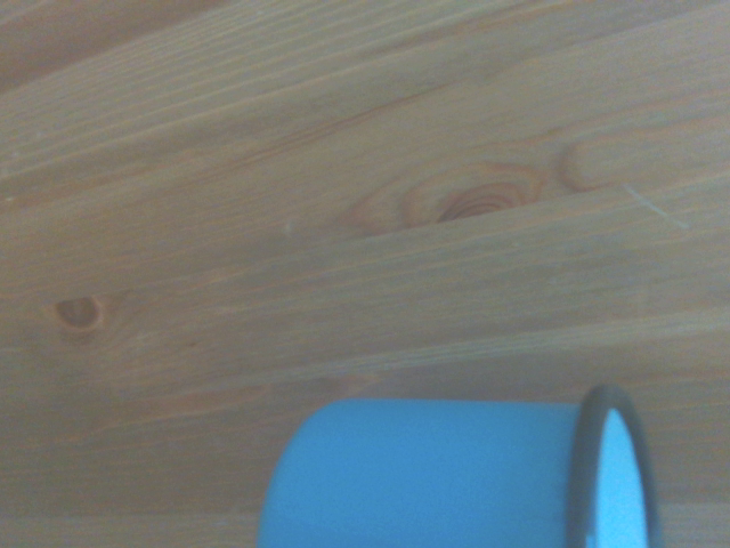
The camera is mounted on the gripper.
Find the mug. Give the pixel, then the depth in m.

column 434, row 473, 0.15m

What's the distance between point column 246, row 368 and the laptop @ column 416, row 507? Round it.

Laptop not visible

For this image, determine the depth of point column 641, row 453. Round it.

About 0.19m

